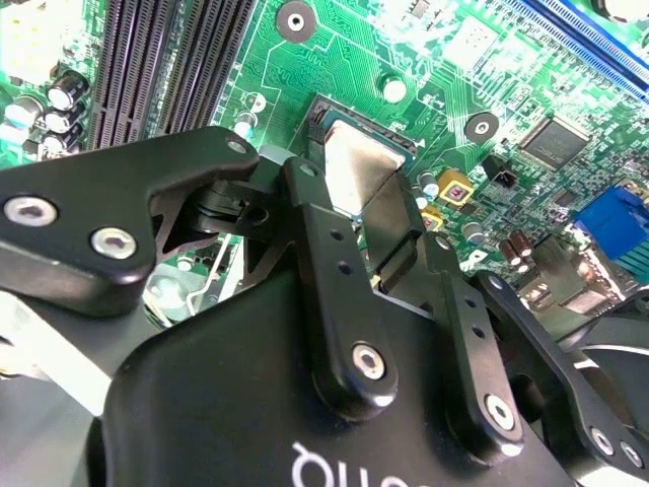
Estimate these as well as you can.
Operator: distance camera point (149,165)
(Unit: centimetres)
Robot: roughly 8.7 cm
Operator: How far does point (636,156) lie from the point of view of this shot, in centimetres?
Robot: roughly 15.7 cm
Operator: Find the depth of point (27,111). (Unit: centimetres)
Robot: roughly 13.1 cm
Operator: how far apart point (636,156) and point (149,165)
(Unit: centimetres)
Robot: roughly 17.7 cm
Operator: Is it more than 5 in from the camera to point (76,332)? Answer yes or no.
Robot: no
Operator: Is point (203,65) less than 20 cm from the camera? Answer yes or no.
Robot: yes
